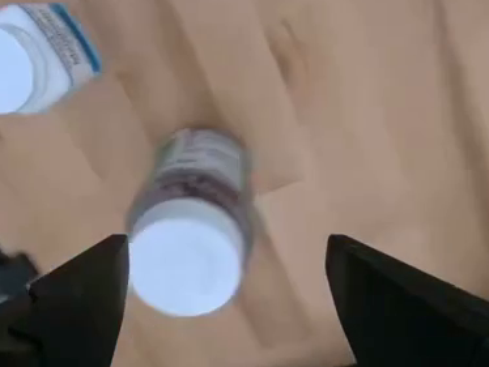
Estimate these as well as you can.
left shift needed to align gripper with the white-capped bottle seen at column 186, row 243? yes
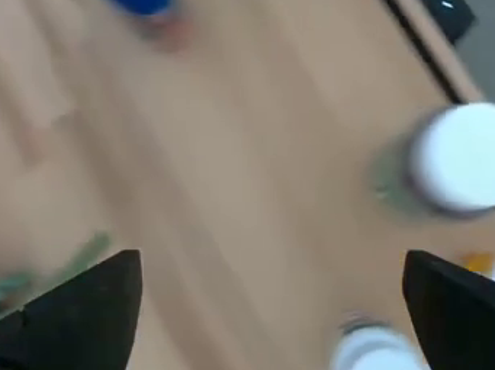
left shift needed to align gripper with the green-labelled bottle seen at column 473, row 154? no
